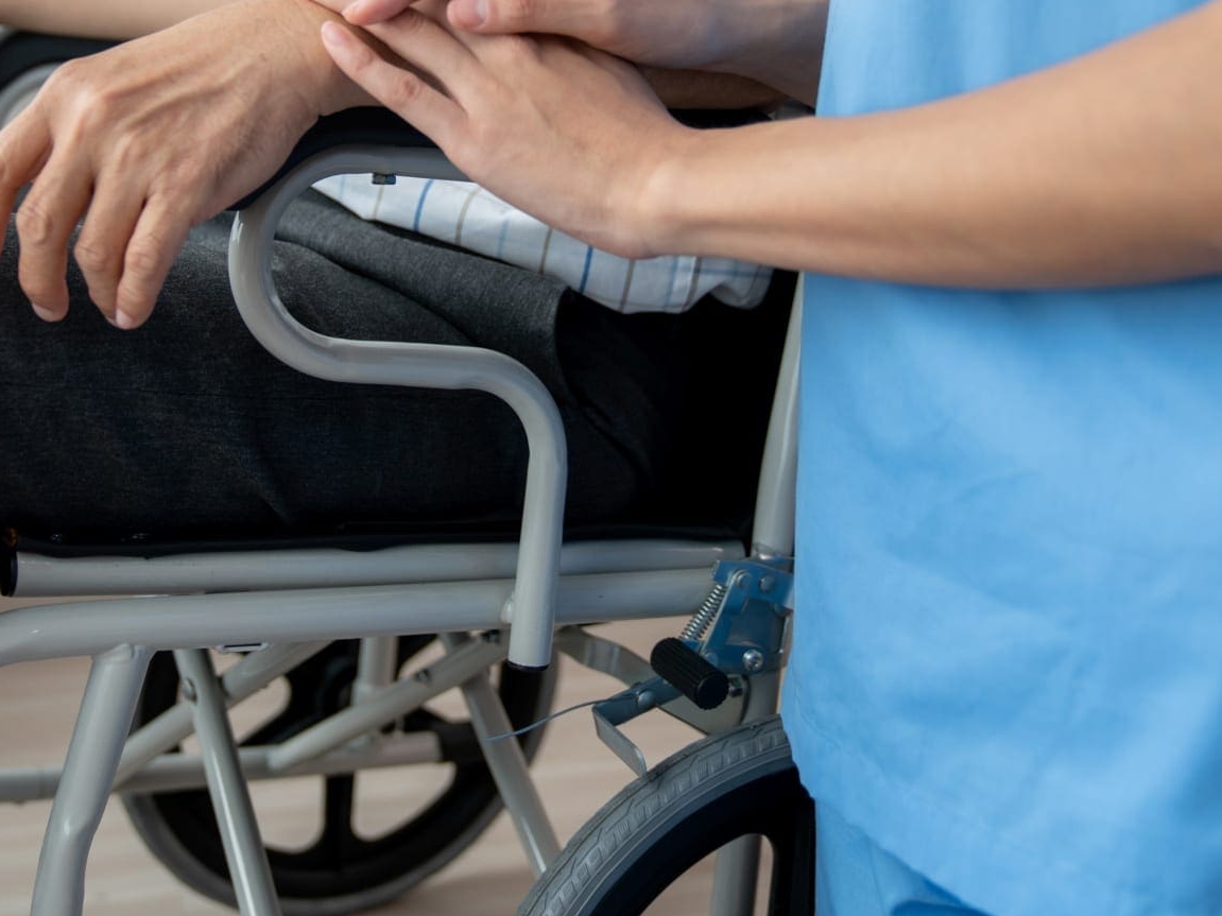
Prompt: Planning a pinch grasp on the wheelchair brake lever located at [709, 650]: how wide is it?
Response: About 0.04 metres across.

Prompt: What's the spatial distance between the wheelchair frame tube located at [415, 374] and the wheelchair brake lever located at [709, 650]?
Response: Roughly 0.23 metres.

